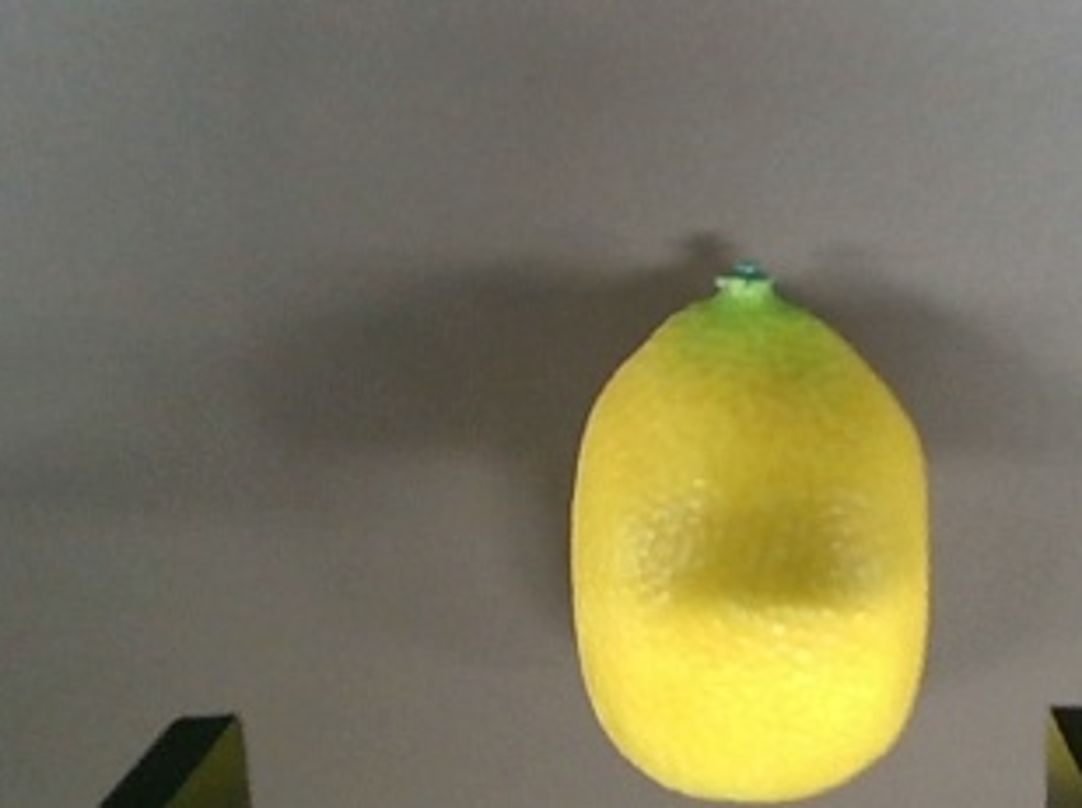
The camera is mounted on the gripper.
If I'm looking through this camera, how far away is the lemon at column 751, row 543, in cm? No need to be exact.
20
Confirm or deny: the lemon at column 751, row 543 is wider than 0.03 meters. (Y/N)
Y
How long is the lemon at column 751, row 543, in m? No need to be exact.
0.09
